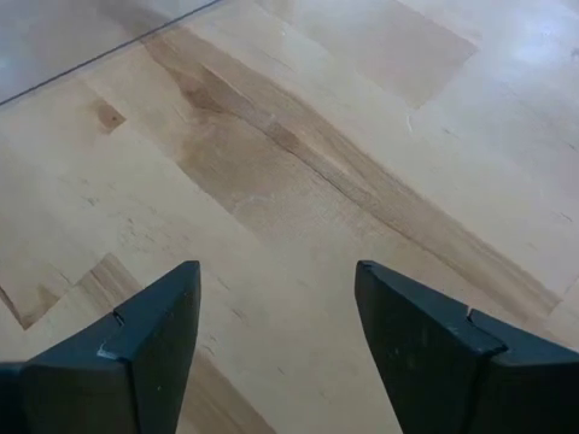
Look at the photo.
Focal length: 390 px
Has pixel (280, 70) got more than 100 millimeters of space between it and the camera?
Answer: Yes.
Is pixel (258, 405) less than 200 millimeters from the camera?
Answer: Yes.
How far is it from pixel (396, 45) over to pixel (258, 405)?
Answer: It comes to 164 millimeters.
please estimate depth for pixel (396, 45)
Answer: I'd say 185 millimeters.
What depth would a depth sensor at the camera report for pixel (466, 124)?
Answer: About 171 millimeters.
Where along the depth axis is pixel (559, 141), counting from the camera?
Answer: Depth: 167 millimeters.
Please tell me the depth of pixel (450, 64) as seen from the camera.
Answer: Approximately 181 millimeters.
